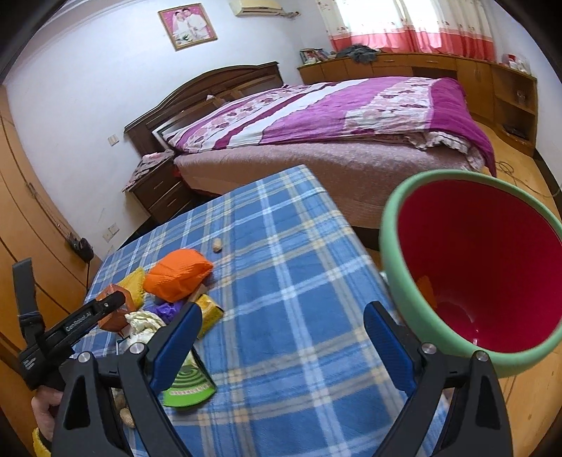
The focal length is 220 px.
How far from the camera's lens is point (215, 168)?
1153mm

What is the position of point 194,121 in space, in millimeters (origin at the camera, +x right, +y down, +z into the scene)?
(-850, -1184, 1717)

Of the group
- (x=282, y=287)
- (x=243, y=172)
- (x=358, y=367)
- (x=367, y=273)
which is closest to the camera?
(x=358, y=367)

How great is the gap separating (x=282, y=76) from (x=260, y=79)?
54.1 centimetres

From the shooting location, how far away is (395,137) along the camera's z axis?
0.511 meters

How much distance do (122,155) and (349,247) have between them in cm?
207.3

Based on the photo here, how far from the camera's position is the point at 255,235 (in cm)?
28.7

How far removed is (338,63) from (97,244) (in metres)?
3.571

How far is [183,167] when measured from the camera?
144.4 cm

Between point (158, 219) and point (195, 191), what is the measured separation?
392mm

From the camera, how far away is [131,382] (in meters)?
0.047

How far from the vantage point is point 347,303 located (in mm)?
178

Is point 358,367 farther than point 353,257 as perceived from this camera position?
No

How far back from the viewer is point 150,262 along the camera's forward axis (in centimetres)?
33.8

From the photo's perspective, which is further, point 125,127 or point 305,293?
point 125,127

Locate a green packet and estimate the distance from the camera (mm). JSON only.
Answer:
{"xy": [190, 387], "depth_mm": 152}

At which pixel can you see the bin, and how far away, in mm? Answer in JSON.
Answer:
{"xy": [390, 246], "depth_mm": 162}

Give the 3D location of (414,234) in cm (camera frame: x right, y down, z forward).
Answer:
(17.3, -1.3, 24.4)

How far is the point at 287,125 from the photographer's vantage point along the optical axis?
2.677 ft
